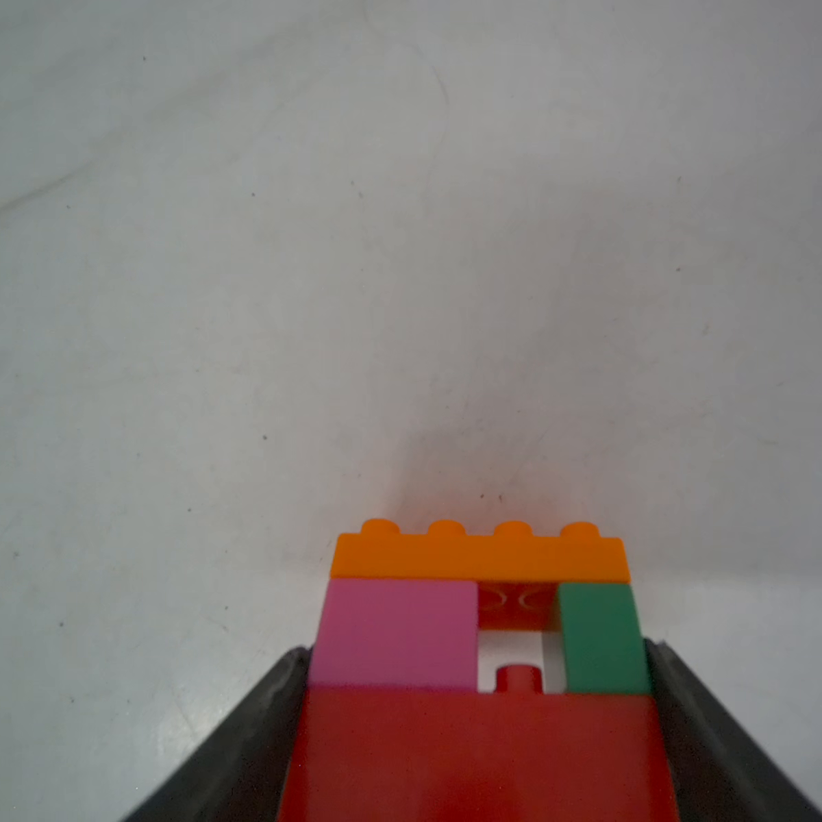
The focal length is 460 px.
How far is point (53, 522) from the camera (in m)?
0.127
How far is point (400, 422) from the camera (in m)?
0.126
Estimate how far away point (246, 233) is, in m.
0.125
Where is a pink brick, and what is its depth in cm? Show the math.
Position in the image: (395, 635)
Endpoints: (318, 630), (477, 636)
Size in the image = sqrt((477 - 318)**2 + (636 - 630)**2) = 159 px
Actual size ~ 2.9 cm
Depth = focal length * actual size / size in the image = 460 * 2.9 / 159 = 8.4 cm
